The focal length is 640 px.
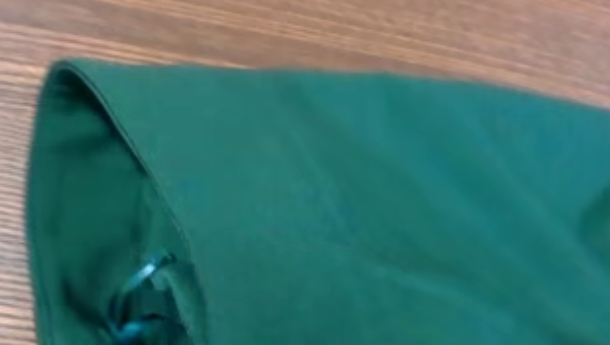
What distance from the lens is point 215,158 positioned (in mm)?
217

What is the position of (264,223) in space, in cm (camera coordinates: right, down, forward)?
(-1.4, 1.8, 21.7)

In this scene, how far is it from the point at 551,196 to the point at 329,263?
0.10 meters

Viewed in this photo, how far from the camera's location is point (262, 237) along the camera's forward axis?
215 millimetres

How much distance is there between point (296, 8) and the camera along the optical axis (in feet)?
0.83

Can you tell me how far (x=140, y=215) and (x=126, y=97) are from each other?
4.1 cm

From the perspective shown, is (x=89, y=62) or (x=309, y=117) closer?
(x=89, y=62)

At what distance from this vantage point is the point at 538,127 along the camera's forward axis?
278 mm

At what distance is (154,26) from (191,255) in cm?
8.5

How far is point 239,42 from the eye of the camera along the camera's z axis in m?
0.24

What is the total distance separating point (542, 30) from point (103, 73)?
0.644ft

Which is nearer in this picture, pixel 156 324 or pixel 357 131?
pixel 156 324

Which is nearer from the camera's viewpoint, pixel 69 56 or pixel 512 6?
pixel 69 56

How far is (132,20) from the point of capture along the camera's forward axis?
0.23 metres

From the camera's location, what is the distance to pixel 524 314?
252 mm

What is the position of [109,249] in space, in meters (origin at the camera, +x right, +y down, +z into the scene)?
(-0.063, 0.025, 0.198)

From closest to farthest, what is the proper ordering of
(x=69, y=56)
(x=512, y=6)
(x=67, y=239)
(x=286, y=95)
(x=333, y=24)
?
(x=67, y=239) < (x=69, y=56) < (x=286, y=95) < (x=333, y=24) < (x=512, y=6)

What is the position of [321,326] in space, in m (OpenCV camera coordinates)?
(0.005, 0.052, 0.217)

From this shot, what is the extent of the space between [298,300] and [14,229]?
9.5 cm

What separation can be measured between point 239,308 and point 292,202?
0.138 ft

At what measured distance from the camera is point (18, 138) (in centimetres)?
19.9

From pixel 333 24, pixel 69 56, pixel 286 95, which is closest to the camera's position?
pixel 69 56

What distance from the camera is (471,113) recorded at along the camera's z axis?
0.873ft
